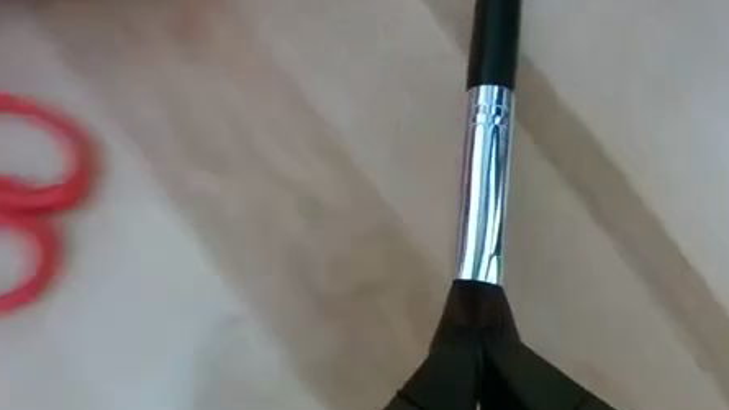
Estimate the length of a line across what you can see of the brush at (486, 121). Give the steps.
Real size ≈ 1.1 cm
Opposite edges: (469, 120), (512, 123)
Apparent size = sqrt((512 - 469)^2 + (123 - 120)^2) = 43 px
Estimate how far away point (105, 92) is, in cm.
14.3
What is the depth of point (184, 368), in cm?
13.9
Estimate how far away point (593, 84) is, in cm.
15.7
